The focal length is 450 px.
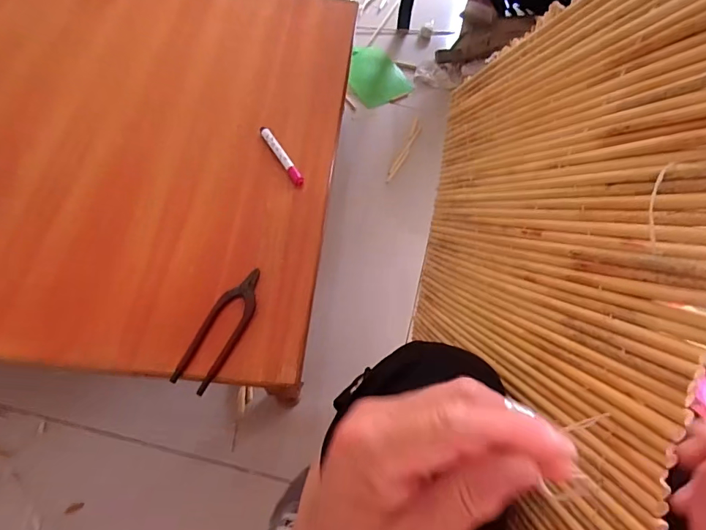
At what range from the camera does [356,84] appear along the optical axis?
3.530 ft

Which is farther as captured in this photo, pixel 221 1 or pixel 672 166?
pixel 221 1

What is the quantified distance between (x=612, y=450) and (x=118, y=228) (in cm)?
59.3

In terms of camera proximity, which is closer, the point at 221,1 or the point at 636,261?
the point at 636,261

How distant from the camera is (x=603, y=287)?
0.923 ft

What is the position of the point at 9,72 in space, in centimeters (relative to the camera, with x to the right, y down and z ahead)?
(-48.3, -27.3, 67.6)

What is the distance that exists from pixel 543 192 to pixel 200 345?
401 mm

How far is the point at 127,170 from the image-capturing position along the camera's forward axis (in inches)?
24.89

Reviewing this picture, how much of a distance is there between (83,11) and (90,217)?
38.3 centimetres

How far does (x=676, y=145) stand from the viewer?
0.235 meters

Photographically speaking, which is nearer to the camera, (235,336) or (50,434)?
(235,336)

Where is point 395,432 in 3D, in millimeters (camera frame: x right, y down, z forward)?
(16, 62, 166)

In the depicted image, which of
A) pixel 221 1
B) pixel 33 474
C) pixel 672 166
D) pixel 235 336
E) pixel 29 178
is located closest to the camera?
pixel 672 166

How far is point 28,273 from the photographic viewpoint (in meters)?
0.581

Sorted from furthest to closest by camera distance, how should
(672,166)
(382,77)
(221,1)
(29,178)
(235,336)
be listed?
(382,77), (221,1), (29,178), (235,336), (672,166)

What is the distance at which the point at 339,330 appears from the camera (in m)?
1.082

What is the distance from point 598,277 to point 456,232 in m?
0.280

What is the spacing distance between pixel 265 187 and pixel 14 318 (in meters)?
0.332

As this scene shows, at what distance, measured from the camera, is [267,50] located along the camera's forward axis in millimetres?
763

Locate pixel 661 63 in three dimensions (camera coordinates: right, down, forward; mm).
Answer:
(185, -121, 257)

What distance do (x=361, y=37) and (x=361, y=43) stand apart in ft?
0.078

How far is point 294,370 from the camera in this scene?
0.520m

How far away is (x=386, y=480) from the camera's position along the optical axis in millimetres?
162
